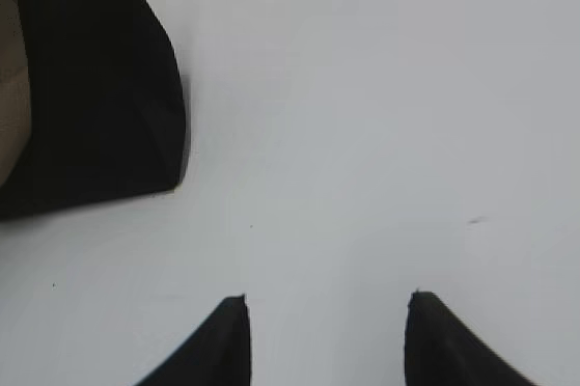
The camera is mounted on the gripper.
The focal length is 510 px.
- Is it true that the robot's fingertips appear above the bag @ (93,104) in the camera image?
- No.
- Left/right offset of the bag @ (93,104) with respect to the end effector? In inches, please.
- Left 6.4 inches.
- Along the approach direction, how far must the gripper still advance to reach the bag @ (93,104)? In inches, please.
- 10.9 inches.
